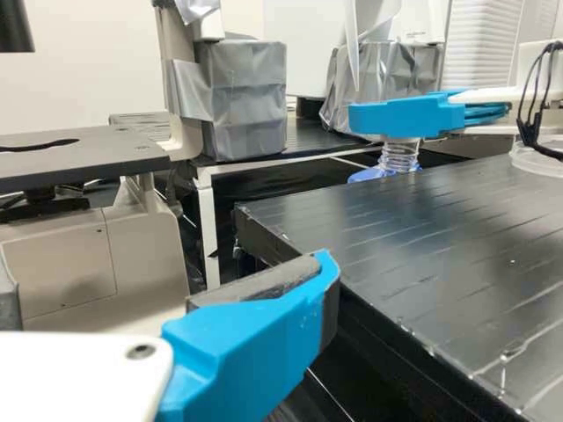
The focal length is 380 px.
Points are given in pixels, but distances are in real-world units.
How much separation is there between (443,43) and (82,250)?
452 mm

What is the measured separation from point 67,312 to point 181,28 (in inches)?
10.68

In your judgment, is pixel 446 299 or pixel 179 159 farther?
pixel 179 159

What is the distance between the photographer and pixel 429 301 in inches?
6.44

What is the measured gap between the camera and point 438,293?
0.169 meters

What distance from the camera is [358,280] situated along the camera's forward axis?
180 millimetres

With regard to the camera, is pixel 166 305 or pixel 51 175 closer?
pixel 51 175

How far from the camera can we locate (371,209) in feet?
0.868

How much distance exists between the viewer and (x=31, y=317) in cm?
33.0

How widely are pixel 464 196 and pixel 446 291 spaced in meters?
0.142

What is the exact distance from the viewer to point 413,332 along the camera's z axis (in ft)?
0.477

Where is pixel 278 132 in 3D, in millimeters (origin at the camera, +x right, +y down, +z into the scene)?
(-3, -84, 406)

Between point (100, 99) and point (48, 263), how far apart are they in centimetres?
65.0

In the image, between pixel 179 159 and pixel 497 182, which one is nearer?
pixel 497 182

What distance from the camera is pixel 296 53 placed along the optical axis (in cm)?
64.8

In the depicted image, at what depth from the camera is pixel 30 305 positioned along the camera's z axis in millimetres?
327

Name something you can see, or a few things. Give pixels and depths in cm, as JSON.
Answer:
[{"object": "bottle", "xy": [400, 157], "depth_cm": 37.3}]

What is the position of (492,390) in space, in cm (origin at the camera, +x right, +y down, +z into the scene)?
(6.5, 5.5, 12.0)
